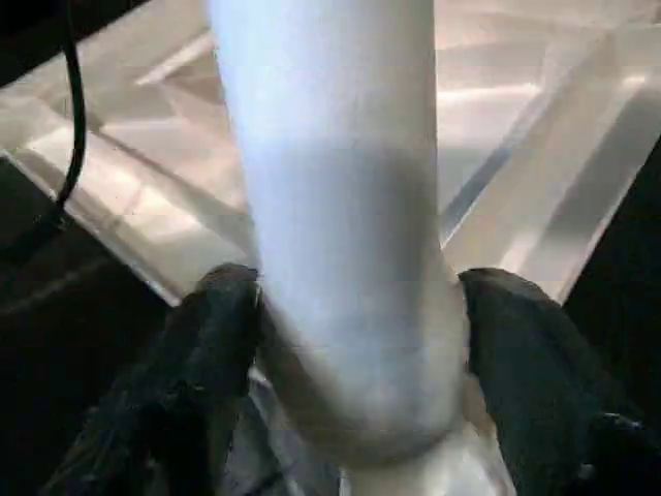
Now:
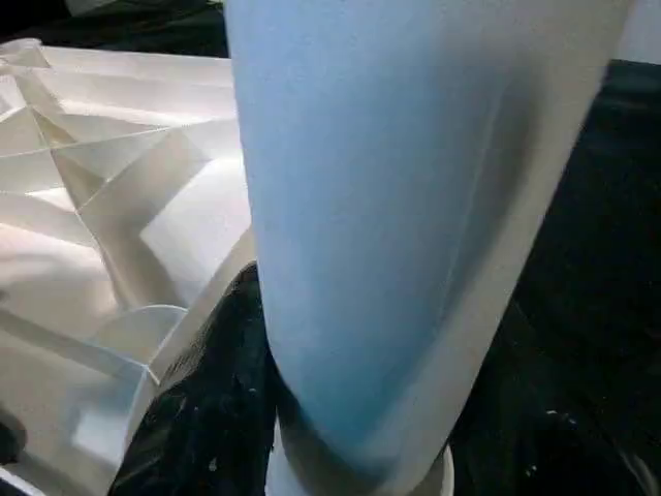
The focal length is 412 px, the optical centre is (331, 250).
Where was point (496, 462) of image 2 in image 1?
out of view
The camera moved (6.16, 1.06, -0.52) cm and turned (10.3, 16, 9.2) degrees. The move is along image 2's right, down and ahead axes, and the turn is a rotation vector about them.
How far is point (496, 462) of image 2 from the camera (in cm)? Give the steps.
In image 1: out of view, so can't triangulate
Depth ≈ 7.0 cm
